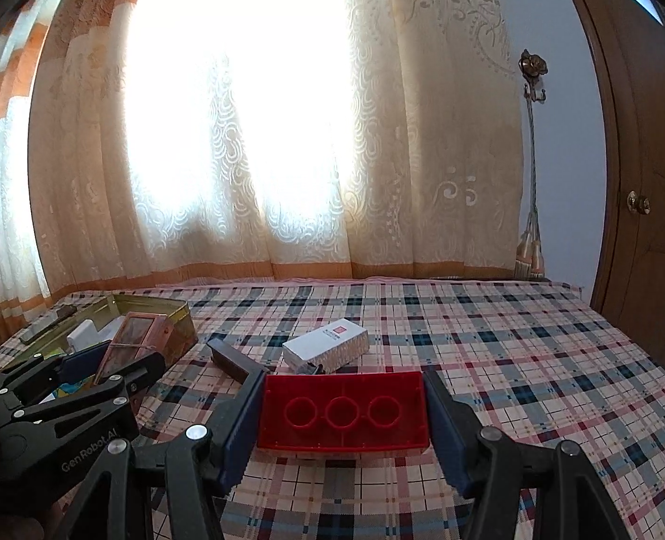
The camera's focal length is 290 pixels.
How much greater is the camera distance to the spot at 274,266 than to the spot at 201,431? 45.7cm
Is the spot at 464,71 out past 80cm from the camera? nope
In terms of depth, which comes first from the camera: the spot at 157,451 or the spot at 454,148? the spot at 157,451
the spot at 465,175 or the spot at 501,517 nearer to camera the spot at 501,517
